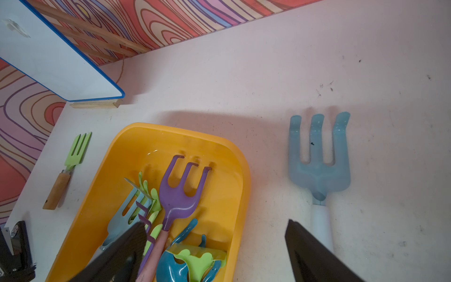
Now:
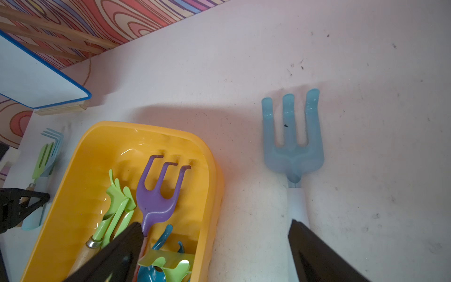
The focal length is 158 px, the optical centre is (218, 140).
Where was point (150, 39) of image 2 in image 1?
[181, 47]
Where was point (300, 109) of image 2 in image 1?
[327, 129]
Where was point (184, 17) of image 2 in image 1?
[215, 30]
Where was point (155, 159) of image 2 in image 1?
[178, 159]
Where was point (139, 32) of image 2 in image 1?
[171, 39]
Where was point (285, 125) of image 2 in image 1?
[312, 143]
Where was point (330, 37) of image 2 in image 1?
[362, 62]
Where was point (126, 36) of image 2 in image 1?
[159, 43]
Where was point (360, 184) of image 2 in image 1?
[386, 210]
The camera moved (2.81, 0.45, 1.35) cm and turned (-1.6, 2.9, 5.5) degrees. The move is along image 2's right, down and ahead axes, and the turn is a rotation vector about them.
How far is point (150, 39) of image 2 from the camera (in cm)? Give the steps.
In image 1: (181, 47)
Lens distortion: small, but non-square pixels can throw off triangulation
Depth ≈ 39.1 cm
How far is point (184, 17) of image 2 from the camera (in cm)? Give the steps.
In image 1: (215, 30)
Lens distortion: small, but non-square pixels can throw off triangulation
Depth ≈ 37.0 cm
